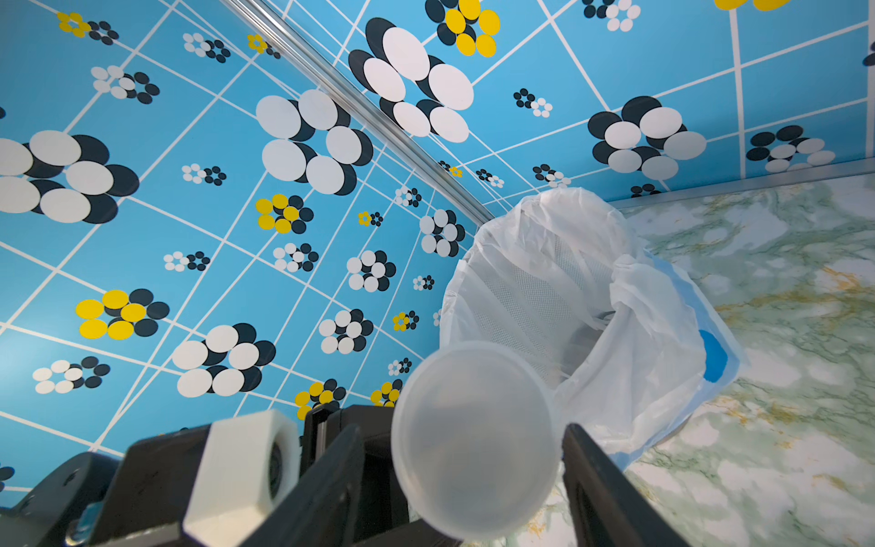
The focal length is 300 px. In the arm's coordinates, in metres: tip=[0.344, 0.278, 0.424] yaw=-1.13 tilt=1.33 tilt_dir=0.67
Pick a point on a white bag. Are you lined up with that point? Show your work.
White bag: pixel (557, 289)
Spot straight below the gripper: (456, 441)
Gap right in the image ≈ -0.058 m (as if seen from straight overhead; perspective puts the point's pixel right of the landing spot)
Gap up in the image ≈ 0.269 m
Image right, in the arm's axes = (cos(yaw), sin(yaw)) = (cos(-1.13), sin(-1.13)) = (0.427, -0.904)
Image up, in the arm's axes = (-sin(yaw), cos(yaw)) = (0.904, 0.427)
Move = gap right × image right + gap up × image up = -0.058 × (0.427, -0.904) + 0.269 × (0.904, 0.427) = (0.218, 0.167) m
New position = tip + move = (0.344, 0.278) + (0.218, 0.167) = (0.562, 0.445) m
Distance to move = √(0.218² + 0.167²) = 0.275 m
Lined up (within 0.02 m)? 0.275 ≥ 0.02, so no
